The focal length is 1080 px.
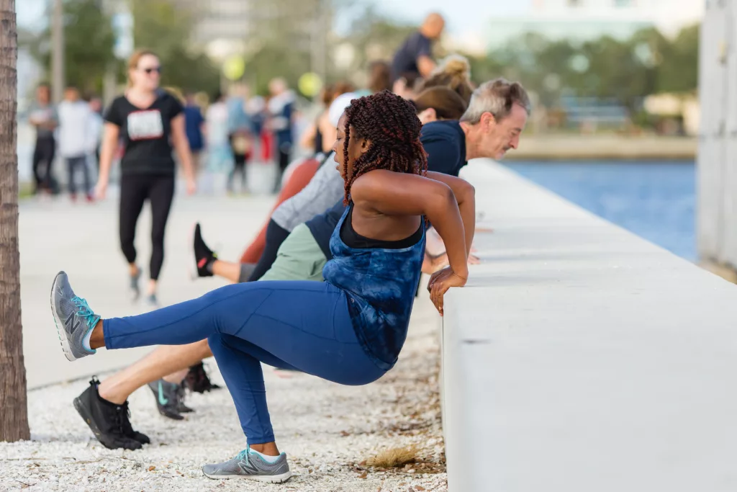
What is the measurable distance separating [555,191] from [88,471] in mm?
29588

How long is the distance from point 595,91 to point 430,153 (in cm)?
7128

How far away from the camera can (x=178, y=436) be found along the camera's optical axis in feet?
16.2

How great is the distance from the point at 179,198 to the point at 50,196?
2222 millimetres

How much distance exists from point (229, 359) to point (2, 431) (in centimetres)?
128

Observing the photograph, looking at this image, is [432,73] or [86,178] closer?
[432,73]

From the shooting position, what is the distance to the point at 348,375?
11.8ft

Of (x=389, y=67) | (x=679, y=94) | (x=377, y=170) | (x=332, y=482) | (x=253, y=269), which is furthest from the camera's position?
(x=679, y=94)

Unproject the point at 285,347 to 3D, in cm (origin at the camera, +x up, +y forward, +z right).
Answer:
(-34, 357, -27)

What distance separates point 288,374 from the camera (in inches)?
229

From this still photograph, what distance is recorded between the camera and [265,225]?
552 centimetres

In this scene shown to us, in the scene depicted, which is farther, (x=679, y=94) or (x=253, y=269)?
(x=679, y=94)

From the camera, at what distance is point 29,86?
3450 centimetres

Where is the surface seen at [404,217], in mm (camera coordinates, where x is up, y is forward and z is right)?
(93, 3506, 116)

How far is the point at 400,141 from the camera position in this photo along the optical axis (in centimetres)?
355

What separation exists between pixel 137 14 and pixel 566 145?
23.8 m

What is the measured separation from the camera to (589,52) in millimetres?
74250

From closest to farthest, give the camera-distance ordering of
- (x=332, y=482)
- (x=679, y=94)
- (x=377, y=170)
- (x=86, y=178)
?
1. (x=377, y=170)
2. (x=332, y=482)
3. (x=86, y=178)
4. (x=679, y=94)

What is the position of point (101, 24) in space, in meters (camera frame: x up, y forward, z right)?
(7.01, 34.12, -8.45)

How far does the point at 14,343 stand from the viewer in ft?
14.9

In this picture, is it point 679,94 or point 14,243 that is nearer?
point 14,243

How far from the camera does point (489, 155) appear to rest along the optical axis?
15.4 feet

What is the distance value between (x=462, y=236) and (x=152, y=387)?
7.13ft
